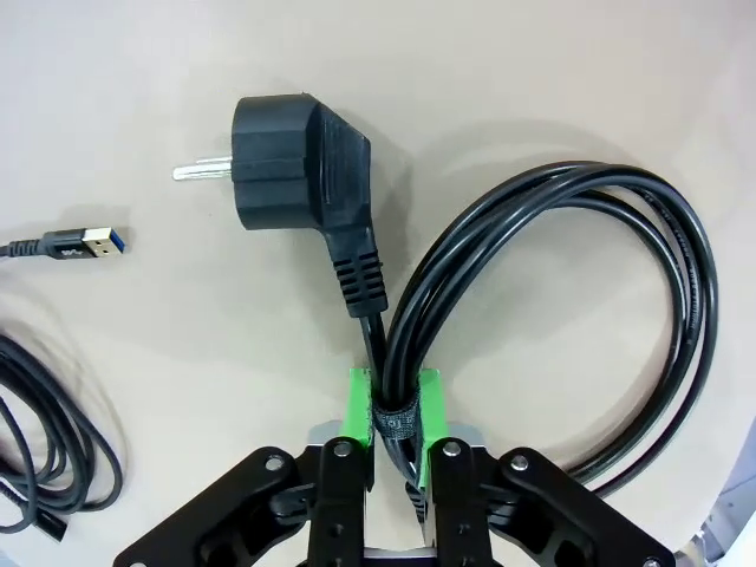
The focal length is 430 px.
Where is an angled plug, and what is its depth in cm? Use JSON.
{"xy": [301, 155], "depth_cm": 9.6}
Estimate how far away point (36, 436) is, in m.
0.167
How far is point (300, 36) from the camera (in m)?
0.112
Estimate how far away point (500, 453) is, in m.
0.173
